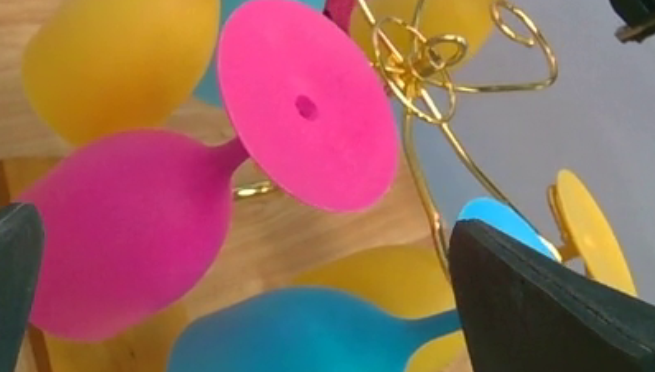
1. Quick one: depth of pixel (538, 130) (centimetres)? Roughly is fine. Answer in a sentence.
Seen from the camera, pixel (538, 130) lies at a depth of 91 centimetres.
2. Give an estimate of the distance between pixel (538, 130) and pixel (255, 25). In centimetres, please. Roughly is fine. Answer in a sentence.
Measured in 3D, the distance from pixel (538, 130) to pixel (255, 25) is 74 centimetres.
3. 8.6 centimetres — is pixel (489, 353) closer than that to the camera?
No
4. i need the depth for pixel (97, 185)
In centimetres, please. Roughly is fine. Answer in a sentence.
The camera is separated from pixel (97, 185) by 26 centimetres.
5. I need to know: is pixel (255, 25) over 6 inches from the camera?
Yes
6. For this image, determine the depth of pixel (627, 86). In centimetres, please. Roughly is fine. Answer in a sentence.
Pixel (627, 86) appears at a camera distance of 84 centimetres.
